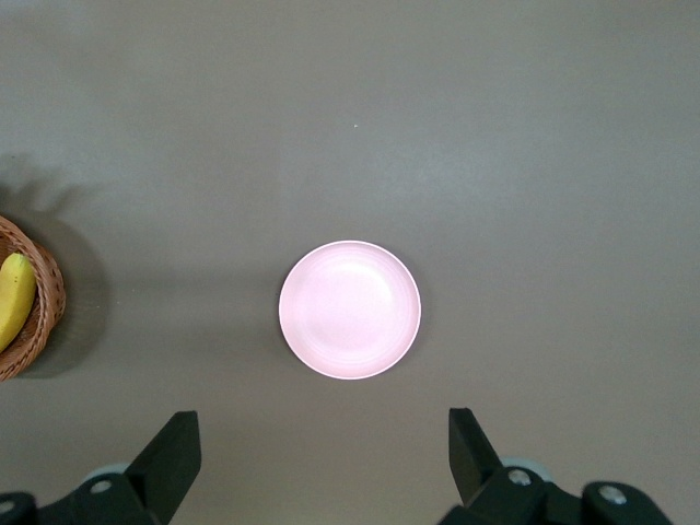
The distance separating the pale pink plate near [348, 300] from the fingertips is 44.1 cm.
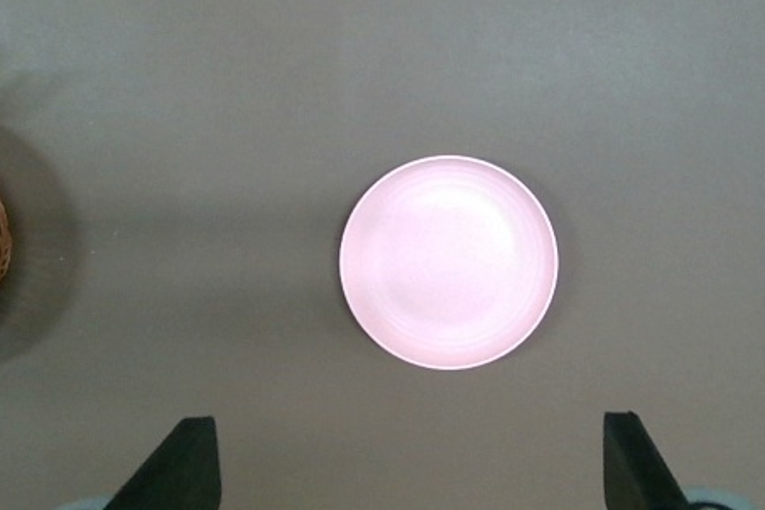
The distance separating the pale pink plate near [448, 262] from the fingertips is 44.4 cm.
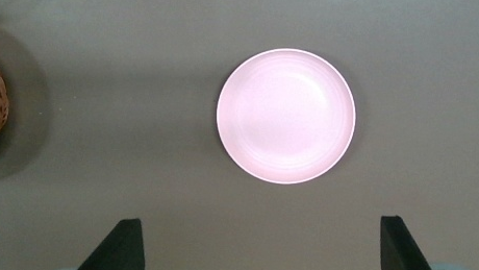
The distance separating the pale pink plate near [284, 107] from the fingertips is 42.5 cm.
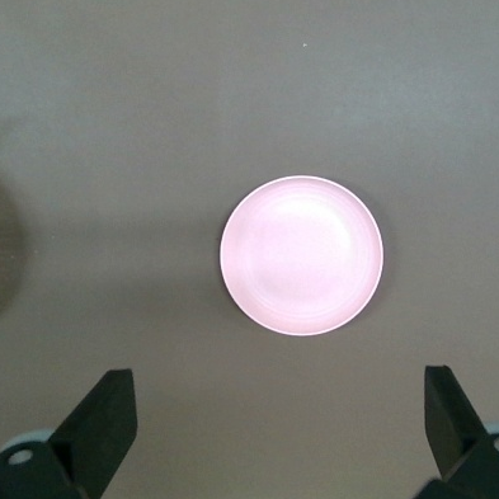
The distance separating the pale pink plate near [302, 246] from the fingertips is 44.7 cm.
